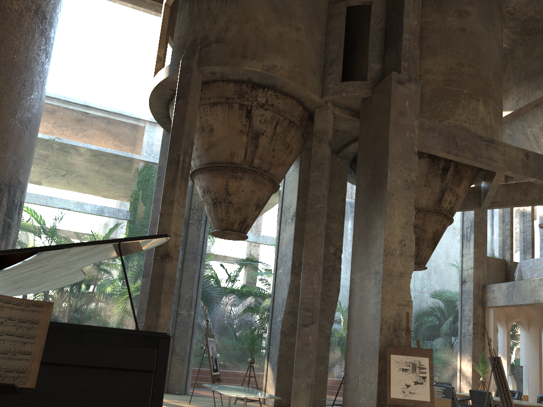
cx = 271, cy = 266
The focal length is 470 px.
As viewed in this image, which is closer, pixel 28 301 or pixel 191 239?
pixel 28 301

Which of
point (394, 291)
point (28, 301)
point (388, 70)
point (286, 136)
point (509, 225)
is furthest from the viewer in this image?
point (509, 225)

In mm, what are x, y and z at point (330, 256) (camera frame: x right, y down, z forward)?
(1446, -240, 11501)

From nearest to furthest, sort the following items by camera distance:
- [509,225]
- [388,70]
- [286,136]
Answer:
[388,70] < [286,136] < [509,225]

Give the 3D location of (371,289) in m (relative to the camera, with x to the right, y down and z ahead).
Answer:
(1.74, 0.39, 8.05)

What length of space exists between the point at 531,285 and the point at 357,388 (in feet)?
27.4

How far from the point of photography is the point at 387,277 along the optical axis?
7827mm

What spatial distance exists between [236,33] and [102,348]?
8.70 metres

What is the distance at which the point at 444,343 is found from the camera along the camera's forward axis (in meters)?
53.2

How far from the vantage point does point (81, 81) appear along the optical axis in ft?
80.1

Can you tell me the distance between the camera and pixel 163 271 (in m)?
7.92

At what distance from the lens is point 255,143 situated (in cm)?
937

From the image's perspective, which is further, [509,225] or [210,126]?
[509,225]

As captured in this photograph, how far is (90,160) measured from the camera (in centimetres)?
4551

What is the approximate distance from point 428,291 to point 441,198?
4902cm

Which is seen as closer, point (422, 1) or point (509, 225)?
point (422, 1)

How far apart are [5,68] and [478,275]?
13948 millimetres

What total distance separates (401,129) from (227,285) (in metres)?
39.0

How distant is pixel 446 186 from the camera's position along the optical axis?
10.9 metres

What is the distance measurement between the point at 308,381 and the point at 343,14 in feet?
24.2

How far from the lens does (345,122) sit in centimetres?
1041

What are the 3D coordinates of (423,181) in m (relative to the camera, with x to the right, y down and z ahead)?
(3.54, -1.98, 10.83)

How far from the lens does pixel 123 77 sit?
25.9 metres
